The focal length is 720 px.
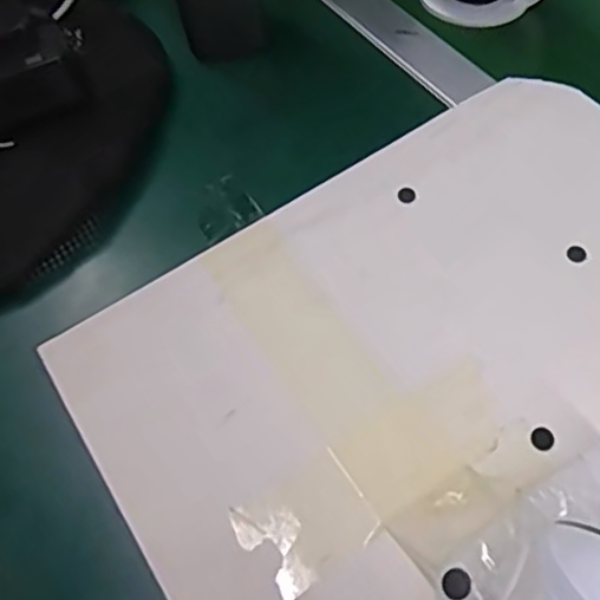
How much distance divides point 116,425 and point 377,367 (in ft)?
0.408

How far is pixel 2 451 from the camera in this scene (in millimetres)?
371

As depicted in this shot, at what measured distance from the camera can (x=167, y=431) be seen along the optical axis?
359 mm

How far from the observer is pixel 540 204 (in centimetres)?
40.2

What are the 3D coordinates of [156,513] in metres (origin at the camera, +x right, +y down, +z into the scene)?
(-0.059, 0.089, 0.338)

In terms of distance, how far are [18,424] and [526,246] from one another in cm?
26.9

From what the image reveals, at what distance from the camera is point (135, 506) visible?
34.2 centimetres

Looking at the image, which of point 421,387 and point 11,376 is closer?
point 421,387

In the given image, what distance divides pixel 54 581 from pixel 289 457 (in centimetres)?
10.3

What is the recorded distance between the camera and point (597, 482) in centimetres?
28.0

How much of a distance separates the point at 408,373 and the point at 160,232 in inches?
6.47

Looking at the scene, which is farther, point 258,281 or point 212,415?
point 258,281

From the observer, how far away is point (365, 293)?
385 mm

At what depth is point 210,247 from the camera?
1.368 ft

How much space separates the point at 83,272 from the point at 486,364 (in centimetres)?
22.4

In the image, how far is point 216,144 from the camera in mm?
459

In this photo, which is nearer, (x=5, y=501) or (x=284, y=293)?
(x=5, y=501)

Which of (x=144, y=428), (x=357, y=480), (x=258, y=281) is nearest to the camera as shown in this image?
(x=357, y=480)

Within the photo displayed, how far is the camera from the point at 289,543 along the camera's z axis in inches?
12.67

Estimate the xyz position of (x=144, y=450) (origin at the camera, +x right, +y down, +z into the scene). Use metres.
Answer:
(-0.068, 0.066, 0.356)

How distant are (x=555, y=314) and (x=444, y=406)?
0.261 feet

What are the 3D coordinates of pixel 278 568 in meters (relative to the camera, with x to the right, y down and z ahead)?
(-0.007, 0.107, 0.318)

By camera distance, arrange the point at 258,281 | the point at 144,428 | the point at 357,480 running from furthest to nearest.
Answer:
the point at 258,281 > the point at 144,428 > the point at 357,480
